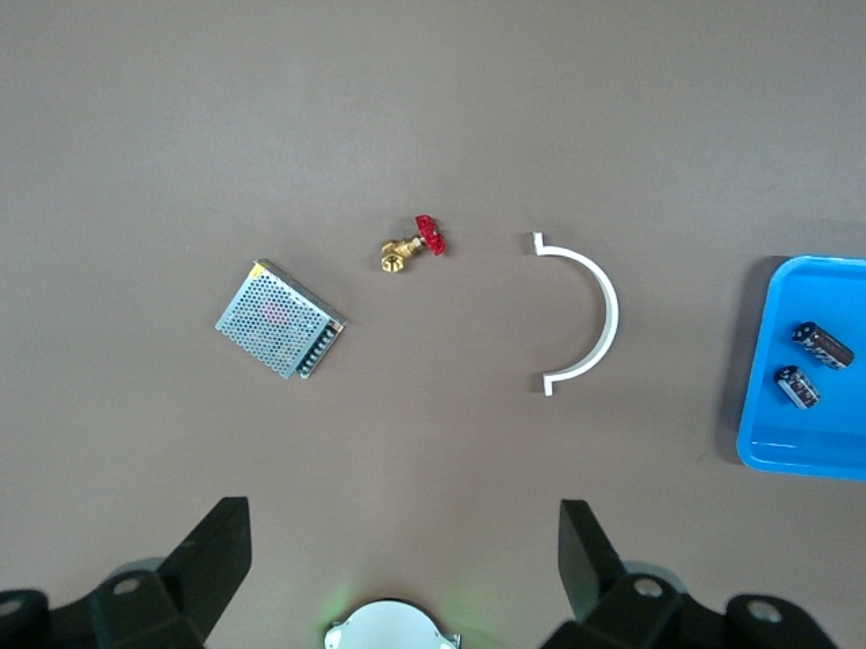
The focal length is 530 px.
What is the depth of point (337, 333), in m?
0.651
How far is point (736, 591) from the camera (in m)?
0.705
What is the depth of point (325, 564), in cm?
73.3
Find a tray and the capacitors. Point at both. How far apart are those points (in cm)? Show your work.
Tray: pixel (799, 453), depth ≈ 65.1 cm
Capacitors: pixel (799, 387), depth ≈ 61.6 cm
Difference across the image ≈ 9.0 cm
Depth difference = 65.1 − 61.6 = 3.5 cm
Distance = √(difference across the image² + depth difference²) = √(9.0² + 3.5²) = 9.7 cm
